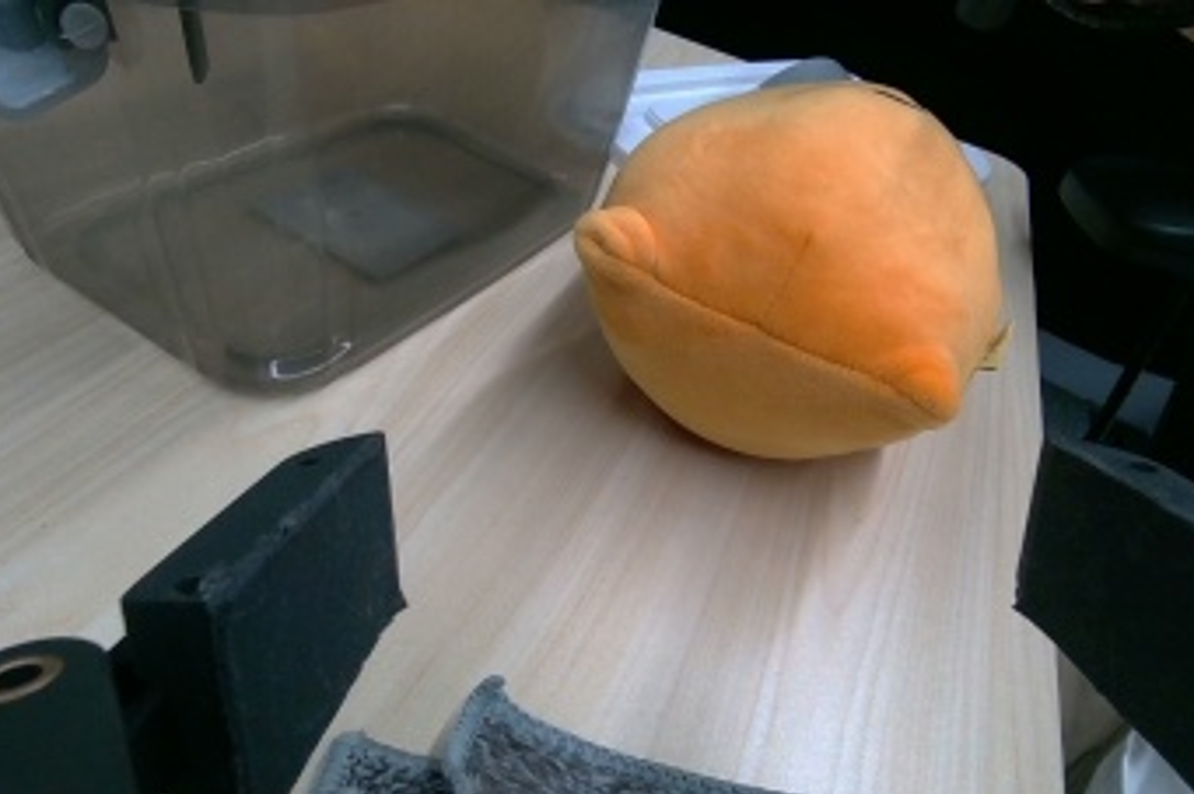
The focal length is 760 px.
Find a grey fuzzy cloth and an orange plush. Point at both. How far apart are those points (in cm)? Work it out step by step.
Grey fuzzy cloth: at (523, 781), depth ≈ 15.6 cm
Orange plush: at (786, 239), depth ≈ 19.5 cm
Offset in the image plane ≈ 13.6 cm
Depth offset = 19.5 − 15.6 = 3.9 cm
Straight-line distance = √(offset in the image plane² + depth offset²) = √(13.6² + 3.9²) = 14.1 cm
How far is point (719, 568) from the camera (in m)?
0.23
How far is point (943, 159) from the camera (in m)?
0.22
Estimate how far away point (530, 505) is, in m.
0.23
